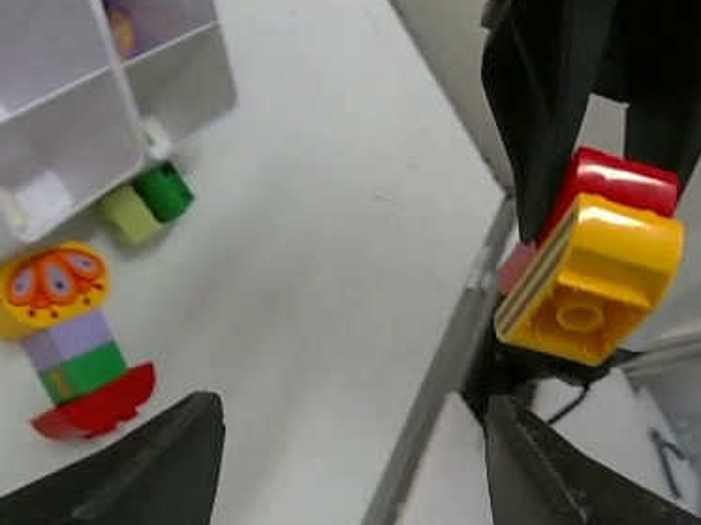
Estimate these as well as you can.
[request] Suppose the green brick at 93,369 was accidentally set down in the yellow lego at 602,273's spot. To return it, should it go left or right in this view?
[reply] Left
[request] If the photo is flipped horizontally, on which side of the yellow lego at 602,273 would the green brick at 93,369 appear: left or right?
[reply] Right
